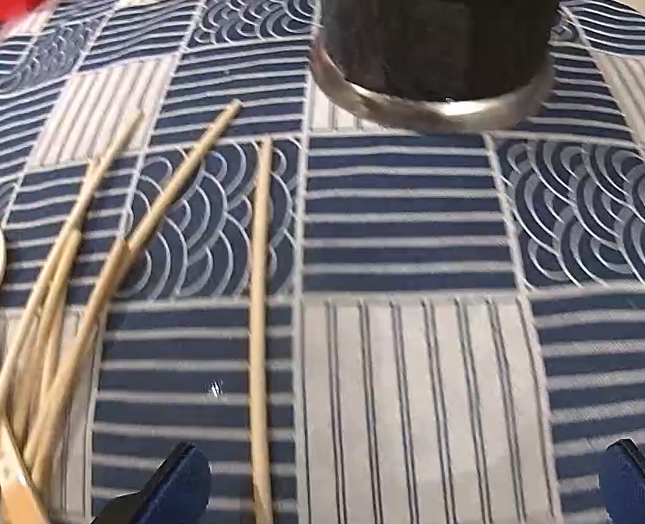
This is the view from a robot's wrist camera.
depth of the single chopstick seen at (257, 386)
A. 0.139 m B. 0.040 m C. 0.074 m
A. 0.139 m
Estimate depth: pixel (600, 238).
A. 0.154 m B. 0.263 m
A. 0.154 m
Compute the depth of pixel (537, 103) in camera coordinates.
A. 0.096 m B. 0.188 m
B. 0.188 m
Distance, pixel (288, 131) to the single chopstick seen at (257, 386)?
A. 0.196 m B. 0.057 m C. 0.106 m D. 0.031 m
C. 0.106 m
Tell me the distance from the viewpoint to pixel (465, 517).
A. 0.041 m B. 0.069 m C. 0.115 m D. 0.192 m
C. 0.115 m
